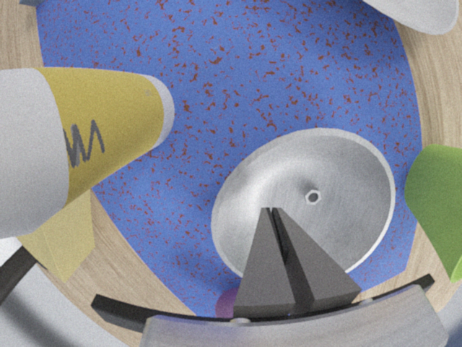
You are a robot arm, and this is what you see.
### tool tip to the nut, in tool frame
32 millimetres right; 0 millimetres up; 16 millimetres forward

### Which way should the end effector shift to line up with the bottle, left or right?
Left

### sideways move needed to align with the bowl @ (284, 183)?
11 millimetres right

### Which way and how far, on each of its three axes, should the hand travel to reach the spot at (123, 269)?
142 millimetres left; 109 millimetres down; 33 millimetres forward

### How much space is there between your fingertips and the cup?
109 millimetres

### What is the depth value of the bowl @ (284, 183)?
113 millimetres

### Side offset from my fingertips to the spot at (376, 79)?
69 millimetres right

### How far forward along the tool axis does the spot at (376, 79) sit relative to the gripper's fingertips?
21 millimetres

